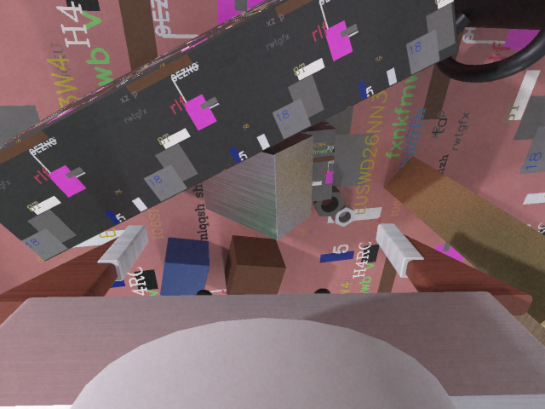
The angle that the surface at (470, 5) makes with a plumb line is 1 deg.
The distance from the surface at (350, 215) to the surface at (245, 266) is 11.4 centimetres.
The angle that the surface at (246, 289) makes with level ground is 0 deg.
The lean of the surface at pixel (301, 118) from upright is 90 deg.
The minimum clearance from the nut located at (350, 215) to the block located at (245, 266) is 5.9 centimetres.
